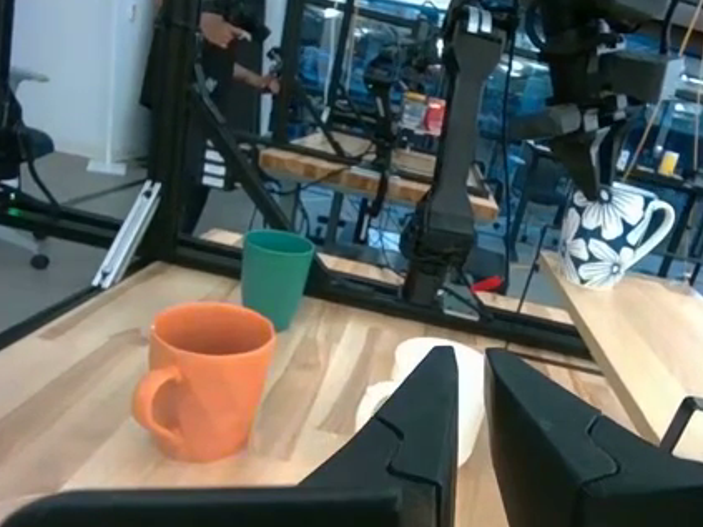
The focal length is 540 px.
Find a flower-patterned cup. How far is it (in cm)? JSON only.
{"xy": [605, 246], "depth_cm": 53.8}
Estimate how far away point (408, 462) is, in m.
0.062
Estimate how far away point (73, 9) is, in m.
3.262
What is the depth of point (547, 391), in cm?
8.4
